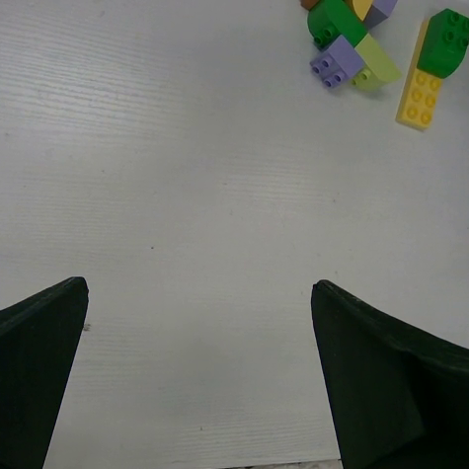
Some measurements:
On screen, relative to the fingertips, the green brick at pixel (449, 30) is higher.
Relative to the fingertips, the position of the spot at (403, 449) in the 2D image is lower.
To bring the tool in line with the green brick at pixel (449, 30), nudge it right.
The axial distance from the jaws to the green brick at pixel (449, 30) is 27.4 cm.
